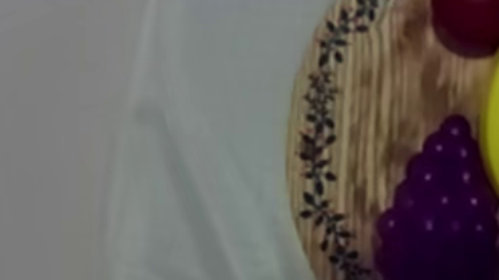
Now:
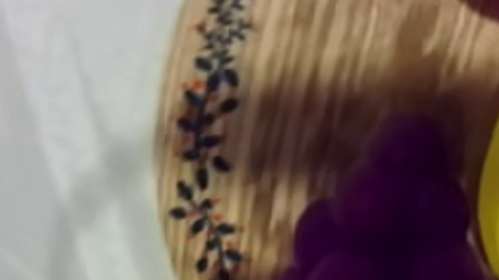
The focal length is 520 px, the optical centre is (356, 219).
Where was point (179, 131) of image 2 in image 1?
[301, 161]
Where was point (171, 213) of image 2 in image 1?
[301, 215]
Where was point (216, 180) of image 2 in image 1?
[328, 187]
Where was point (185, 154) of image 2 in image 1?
[306, 175]
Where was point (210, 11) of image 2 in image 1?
[311, 86]
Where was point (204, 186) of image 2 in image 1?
[321, 193]
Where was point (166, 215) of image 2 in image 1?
[298, 216]
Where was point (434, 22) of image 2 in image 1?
[439, 68]
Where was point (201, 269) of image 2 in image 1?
[324, 249]
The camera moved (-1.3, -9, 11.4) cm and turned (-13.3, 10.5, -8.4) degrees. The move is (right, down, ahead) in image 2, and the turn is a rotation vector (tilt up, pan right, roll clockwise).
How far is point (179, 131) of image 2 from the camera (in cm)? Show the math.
Match in image 1: (301, 161)
Lens distortion: too large to triangulate
Estimated depth ≈ 20.7 cm
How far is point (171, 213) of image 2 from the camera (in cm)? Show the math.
Match in image 1: (301, 215)
Lens distortion: too large to triangulate
Estimated depth ≈ 21.8 cm
